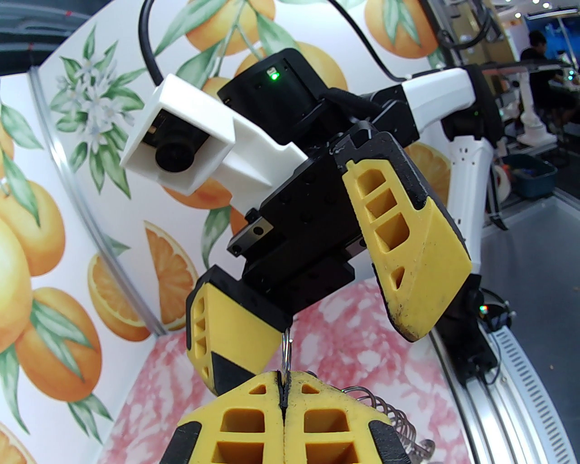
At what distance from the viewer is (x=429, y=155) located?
624 mm

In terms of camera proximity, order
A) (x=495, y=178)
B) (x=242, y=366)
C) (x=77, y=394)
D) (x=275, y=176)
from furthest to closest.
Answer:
(x=495, y=178) > (x=77, y=394) > (x=275, y=176) > (x=242, y=366)

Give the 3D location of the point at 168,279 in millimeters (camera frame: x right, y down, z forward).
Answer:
(-318, 128, 800)

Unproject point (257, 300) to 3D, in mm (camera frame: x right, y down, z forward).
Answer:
(-15, 39, 175)

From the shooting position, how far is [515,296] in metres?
0.430

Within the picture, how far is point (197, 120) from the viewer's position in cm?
11.2

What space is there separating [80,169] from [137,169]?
2.487 feet

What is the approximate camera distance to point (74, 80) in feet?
1.904

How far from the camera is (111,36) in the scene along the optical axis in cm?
53.8

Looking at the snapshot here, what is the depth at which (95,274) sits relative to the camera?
712mm

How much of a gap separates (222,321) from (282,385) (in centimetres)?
7.5

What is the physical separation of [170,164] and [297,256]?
0.282 feet

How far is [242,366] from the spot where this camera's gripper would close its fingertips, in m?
0.051

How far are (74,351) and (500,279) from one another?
94.5cm

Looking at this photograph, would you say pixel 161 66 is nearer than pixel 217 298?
No

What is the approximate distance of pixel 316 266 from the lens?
17.2 cm

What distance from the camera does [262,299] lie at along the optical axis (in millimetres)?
178

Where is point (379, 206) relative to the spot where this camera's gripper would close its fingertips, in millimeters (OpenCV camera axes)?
(40, -55, 15)

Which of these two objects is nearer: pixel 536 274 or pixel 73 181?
pixel 536 274

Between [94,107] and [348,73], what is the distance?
0.623 metres

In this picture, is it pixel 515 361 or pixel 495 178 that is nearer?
pixel 515 361

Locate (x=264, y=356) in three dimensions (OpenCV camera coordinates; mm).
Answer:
(-10, 64, 150)

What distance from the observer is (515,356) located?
0.330 meters

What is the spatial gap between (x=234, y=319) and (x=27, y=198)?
72.1 centimetres

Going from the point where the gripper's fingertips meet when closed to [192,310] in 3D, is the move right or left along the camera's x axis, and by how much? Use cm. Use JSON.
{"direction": "left", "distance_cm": 4.4}

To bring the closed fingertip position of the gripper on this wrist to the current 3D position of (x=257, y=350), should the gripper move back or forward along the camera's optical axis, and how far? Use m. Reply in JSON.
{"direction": "forward", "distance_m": 0.058}

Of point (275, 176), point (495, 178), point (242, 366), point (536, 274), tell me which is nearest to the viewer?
point (242, 366)
